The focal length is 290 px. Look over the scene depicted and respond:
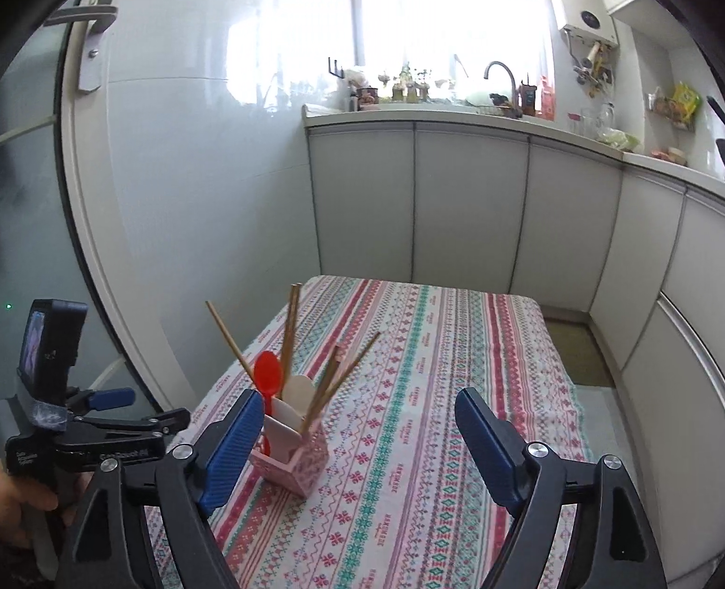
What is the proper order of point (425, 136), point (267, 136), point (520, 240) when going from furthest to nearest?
point (520, 240)
point (425, 136)
point (267, 136)

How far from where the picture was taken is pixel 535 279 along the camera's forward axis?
1.008 meters

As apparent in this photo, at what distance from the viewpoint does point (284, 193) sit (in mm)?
923

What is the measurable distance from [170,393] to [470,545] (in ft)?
1.664

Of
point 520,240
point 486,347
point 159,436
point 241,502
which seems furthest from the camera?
point 520,240

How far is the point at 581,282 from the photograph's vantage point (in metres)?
0.939

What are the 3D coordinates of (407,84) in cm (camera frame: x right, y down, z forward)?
(24.5, -114.6, 125.3)

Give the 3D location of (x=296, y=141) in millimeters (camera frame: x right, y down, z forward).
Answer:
(-236, -557, 925)

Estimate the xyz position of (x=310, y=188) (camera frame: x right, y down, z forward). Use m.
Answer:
(-0.207, -0.425, 1.085)

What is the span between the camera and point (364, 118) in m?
0.890

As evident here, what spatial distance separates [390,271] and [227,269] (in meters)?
0.671

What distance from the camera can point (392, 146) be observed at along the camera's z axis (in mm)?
935

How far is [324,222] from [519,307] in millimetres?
832

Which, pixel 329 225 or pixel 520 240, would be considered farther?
pixel 329 225

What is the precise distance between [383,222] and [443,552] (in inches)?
41.05

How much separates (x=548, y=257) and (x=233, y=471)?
46.31 inches

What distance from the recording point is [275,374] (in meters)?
0.243

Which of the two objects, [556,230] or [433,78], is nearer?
[556,230]

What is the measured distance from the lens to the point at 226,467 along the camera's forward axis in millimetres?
72

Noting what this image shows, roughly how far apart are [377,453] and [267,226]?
0.744 meters

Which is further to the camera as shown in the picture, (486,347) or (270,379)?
(486,347)

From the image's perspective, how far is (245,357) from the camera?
506 mm

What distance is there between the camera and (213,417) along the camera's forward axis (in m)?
0.378
